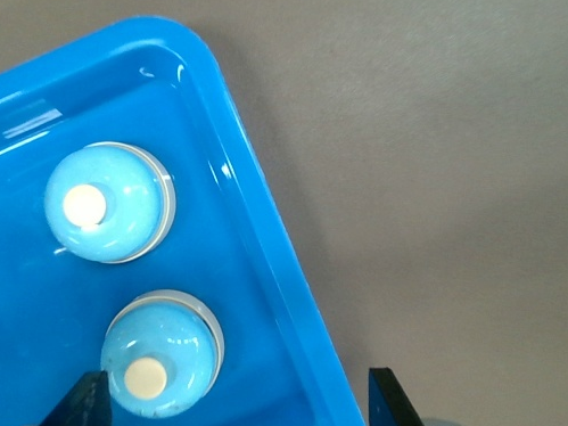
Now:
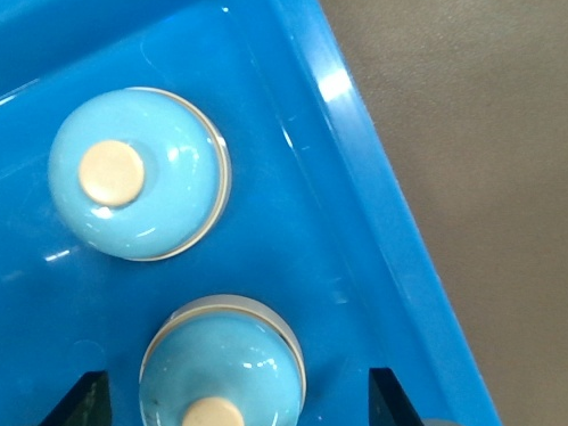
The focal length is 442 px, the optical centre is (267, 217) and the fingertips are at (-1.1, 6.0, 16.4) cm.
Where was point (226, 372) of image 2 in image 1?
[159, 342]
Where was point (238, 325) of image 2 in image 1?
[171, 311]
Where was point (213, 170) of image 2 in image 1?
[157, 200]
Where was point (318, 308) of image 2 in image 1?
[235, 301]
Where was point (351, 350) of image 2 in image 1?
[258, 333]
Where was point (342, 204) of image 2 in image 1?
[248, 228]
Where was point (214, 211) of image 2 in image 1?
[160, 228]
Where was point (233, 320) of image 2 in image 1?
[168, 308]
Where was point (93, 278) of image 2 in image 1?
[78, 273]
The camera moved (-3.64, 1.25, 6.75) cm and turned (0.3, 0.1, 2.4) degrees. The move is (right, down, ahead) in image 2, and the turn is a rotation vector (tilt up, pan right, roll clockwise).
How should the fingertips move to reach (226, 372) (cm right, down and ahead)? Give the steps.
In image 1: (159, 342)
Lens distortion: small
With the camera's turn undone = (159, 342) rotated by (-0.3, -0.1, -2.4) degrees = (163, 349)
Disparity in x = 163 - 226 = -63 px
Pixels from centre = 163 - 267 = -104 px
Depth = (focal length * move right - pixels from centre * move ahead) / disparity = (442 * (-3.64) - (-104) * 6.75) / (-63) = (-1608.88 - (-702)) / (-63) = -906.88 / (-63) = 14.4 cm
Right of the camera = (x - centre x) * depth / focal length = (226 - 267) * 14.4 / 442 = -1.3 cm
Down from the camera = (y - centre y) * depth / focal length = (372 - 217) * 14.4 / 442 = 5.0 cm
From the fingertips = (right, down, depth) - fingertips = (-1.3, 5.0, 14.4) - (-1.1, 6.0, 16.4) = (-0.2, -1.0, -2.0) cm
Would the fingertips close on that exact spot? maybe
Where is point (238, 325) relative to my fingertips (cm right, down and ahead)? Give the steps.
In image 1: (171, 311)
Lens distortion: small
With the camera's turn undone = (171, 311) rotated by (-0.3, -0.1, -2.4) degrees = (174, 317)
Disparity in x = 174 - 238 = -64 px
Pixels from centre = 174 - 267 = -93 px
Depth = (focal length * move right - pixels from centre * move ahead) / disparity = (442 * (-3.64) - (-93) * 6.75) / (-64) = (-1608.88 - (-627.75)) / (-64) = -981.13 / (-64) = 15.3 cm
Right of the camera = (x - centre x) * depth / focal length = (238 - 267) * 15.3 / 442 = -1.0 cm
Down from the camera = (y - centre y) * depth / focal length = (325 - 217) * 15.3 / 442 = 3.7 cm
From the fingertips = (right, down, depth) - fingertips = (-1.0, 3.7, 15.3) - (-1.1, 6.0, 16.4) = (0.1, -2.3, -1.1) cm
Would the fingertips close on that exact spot? no
